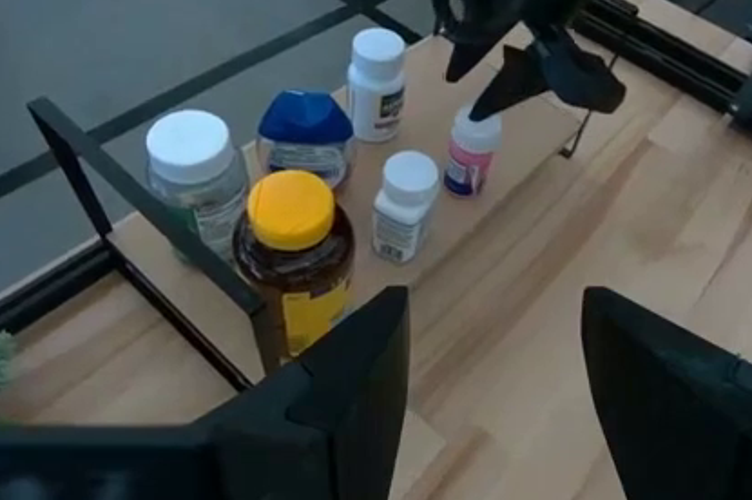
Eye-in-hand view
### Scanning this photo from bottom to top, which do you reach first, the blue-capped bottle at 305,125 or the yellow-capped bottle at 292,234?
the yellow-capped bottle

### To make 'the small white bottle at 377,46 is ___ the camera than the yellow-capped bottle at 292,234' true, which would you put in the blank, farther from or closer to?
farther from

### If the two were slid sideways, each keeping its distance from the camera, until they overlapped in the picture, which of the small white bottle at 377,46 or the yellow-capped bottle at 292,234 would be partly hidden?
the small white bottle

